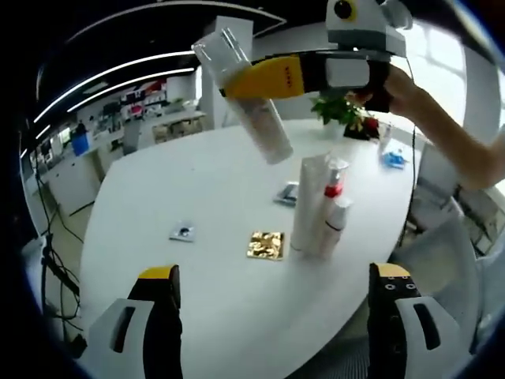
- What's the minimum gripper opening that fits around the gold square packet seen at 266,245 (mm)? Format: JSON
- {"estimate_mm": 64}
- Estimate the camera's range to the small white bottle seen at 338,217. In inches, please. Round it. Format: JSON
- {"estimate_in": 9}
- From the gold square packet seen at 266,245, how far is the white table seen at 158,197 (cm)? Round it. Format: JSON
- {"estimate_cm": 34}
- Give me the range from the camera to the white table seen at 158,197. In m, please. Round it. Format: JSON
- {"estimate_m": 0.40}
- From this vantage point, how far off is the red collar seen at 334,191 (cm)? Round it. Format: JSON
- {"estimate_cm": 23}
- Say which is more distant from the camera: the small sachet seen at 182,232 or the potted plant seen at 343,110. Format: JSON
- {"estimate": "potted plant"}
